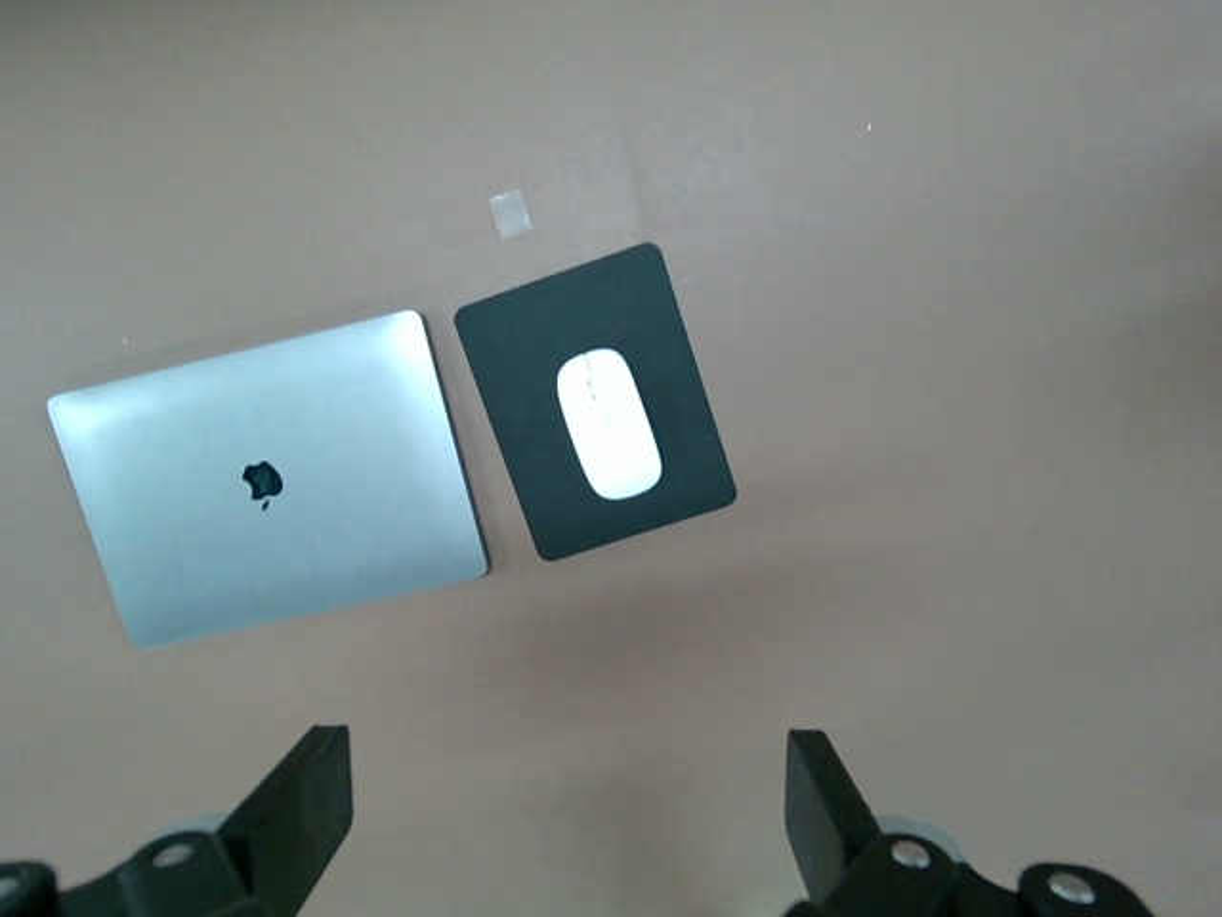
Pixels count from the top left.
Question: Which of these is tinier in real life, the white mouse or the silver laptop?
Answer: the white mouse

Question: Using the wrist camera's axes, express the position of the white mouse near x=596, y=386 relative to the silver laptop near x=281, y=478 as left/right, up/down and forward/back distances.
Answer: right: 10 in, then up: 3 in, then back: 0 in

